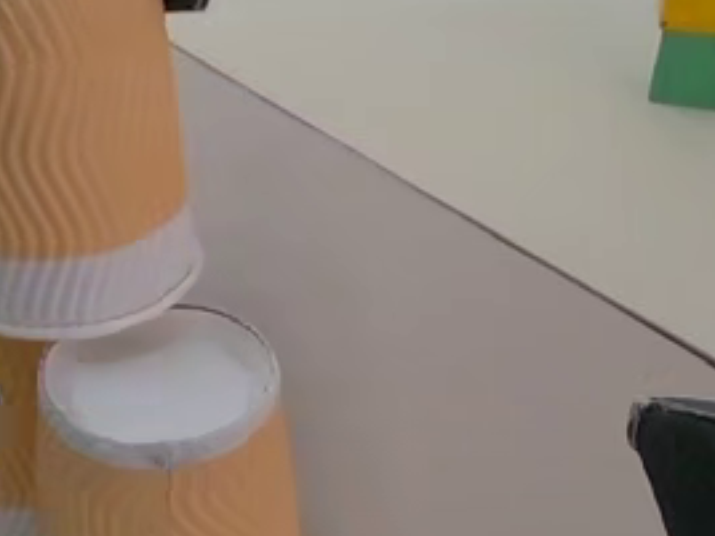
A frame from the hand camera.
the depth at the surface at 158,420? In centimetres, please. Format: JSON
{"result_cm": 21.4}
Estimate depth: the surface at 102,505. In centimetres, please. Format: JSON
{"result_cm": 21.6}
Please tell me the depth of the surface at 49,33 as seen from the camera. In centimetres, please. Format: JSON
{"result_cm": 20.5}
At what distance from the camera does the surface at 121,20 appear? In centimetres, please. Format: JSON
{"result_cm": 21.4}
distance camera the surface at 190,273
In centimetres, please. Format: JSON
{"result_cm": 24.5}
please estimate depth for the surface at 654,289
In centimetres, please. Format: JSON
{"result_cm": 43.1}
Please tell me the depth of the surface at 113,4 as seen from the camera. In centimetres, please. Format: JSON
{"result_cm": 21.2}
